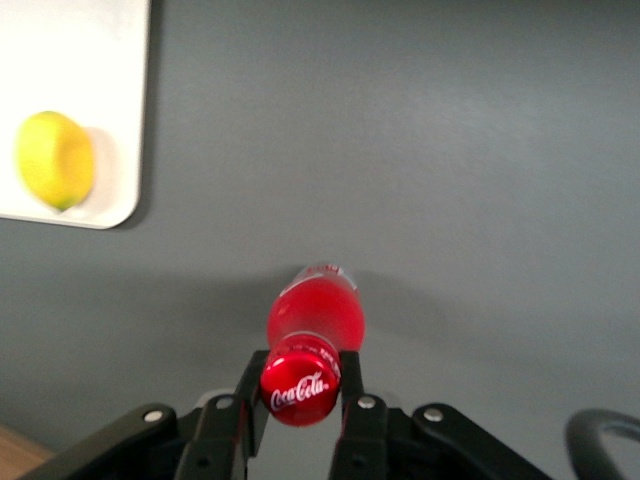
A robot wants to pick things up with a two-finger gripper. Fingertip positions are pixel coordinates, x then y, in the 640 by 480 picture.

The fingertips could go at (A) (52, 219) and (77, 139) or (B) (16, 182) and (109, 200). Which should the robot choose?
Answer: B

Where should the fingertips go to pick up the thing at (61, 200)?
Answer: [[60, 109], [61, 214]]

